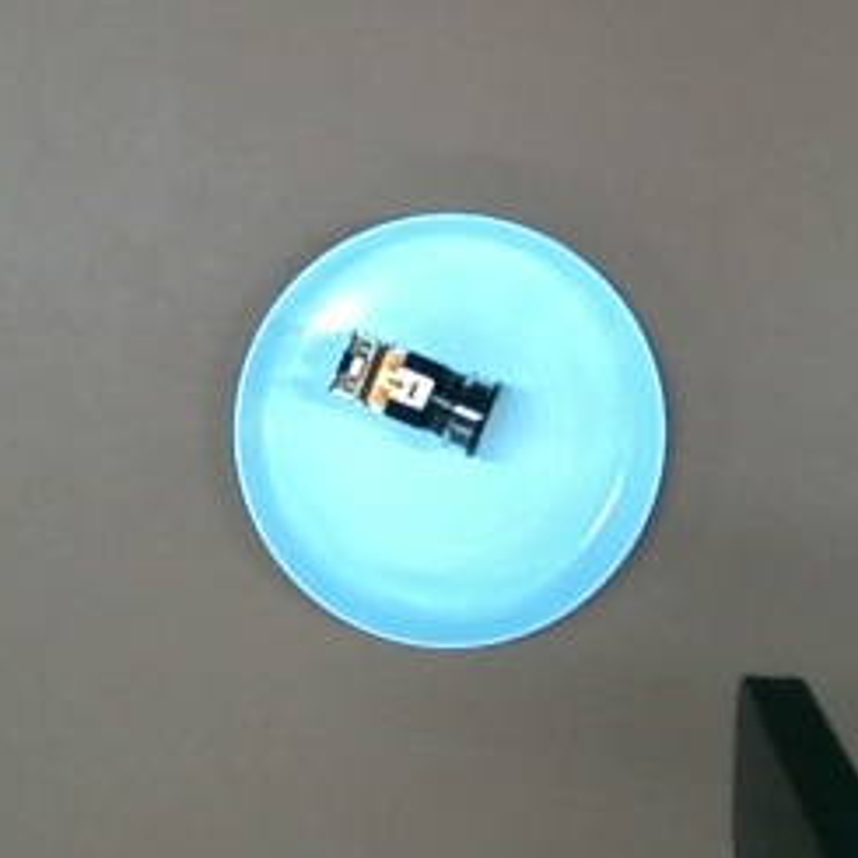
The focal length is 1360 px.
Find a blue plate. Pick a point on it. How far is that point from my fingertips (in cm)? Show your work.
Where the fingertips would meet: at (335, 752), depth ≈ 16.4 cm
Blue plate: at (436, 548), depth ≈ 59.3 cm
Ahead = object depth − fingertip depth = 59.3 − 16.4 = 42.9 cm
Right of the fingertips ≈ 1.7 cm
Down from the fingertips ≈ 7.3 cm
Total distance = √(ahead² + right² + down²) = √(42.9² + 1.7² + 7.3²) = 43.5 cm
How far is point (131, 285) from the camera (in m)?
0.61
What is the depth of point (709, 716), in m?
0.59
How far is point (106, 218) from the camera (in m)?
0.61
